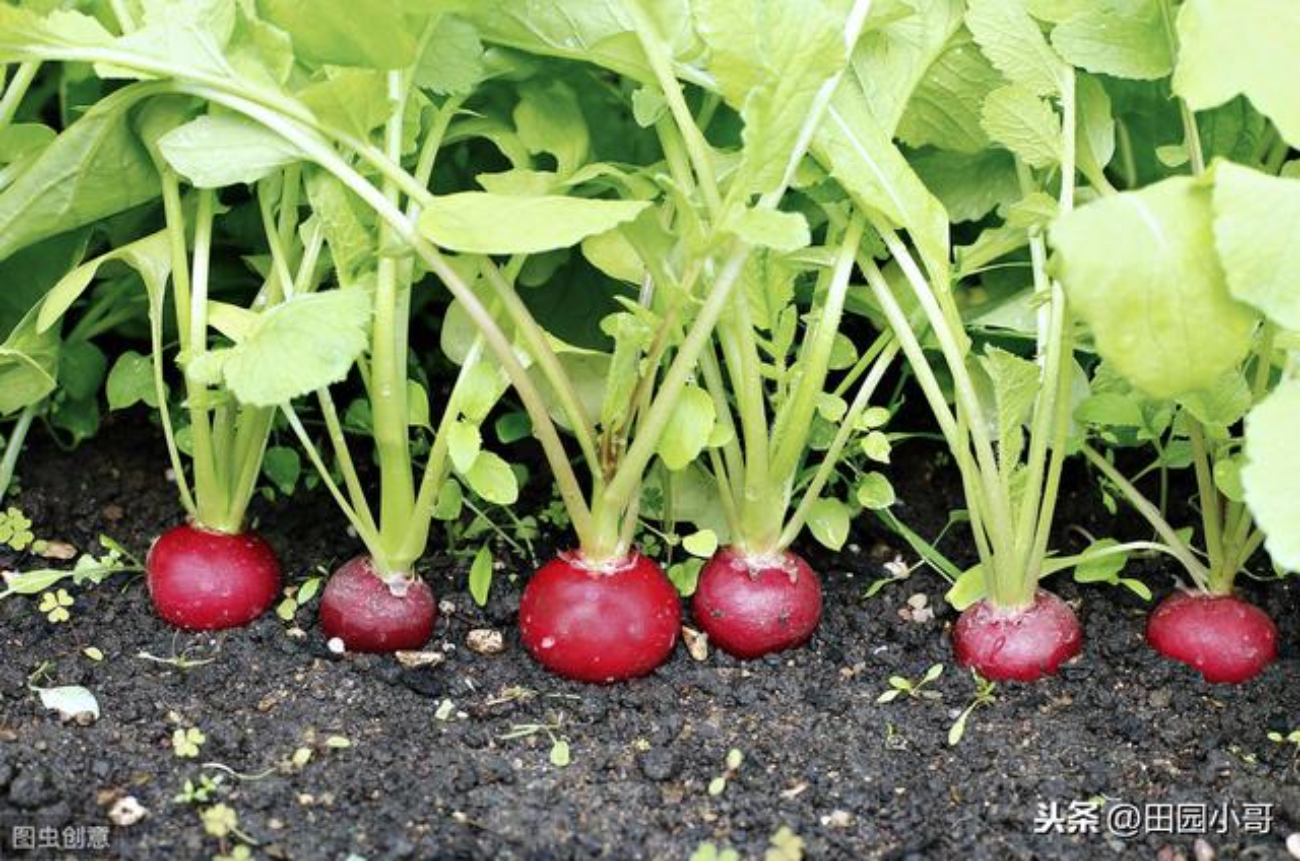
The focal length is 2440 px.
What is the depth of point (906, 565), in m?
0.57
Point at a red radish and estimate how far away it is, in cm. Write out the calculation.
Position in the image: (600, 618)
Opposite edges: (521, 616), (681, 618)
Size in pixels = √((681 − 521)² + (618 − 616)²) = 160 px
True size ≈ 3.4 cm
Distance = focal length × true size / size in pixels = 2440 × 3.4 / 160 = 51.9 cm
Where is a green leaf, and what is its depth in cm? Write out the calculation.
Position in the image: (518, 222)
Opposite edges: (421, 226), (648, 204)
Size in pixels = √((648 − 421)² + (226 − 204)²) = 228 px
True size ≈ 4.4 cm
Distance = focal length × true size / size in pixels = 2440 × 4.4 / 228 = 47.1 cm
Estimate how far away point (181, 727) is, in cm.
49.7
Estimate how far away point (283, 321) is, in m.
0.48
